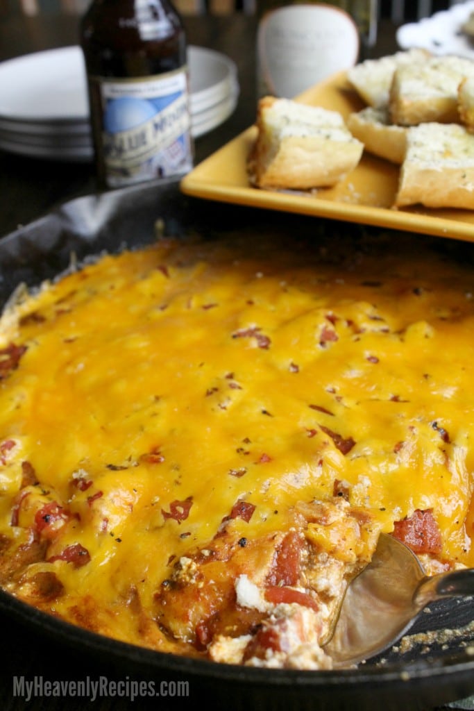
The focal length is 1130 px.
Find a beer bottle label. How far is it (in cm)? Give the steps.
Pixel: (144, 128)
Edges: (137, 182), (153, 77)
Size in the image = sqrt((153 - 137)^2 + (182 - 77)^2) = 106 px
Actual size ≈ 6.6 cm
Distance = focal length * actual size / size in the image = 1130 * 6.6 / 106 = 70.4 cm
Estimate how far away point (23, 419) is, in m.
0.538
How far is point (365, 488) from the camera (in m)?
0.488
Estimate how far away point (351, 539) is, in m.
0.472
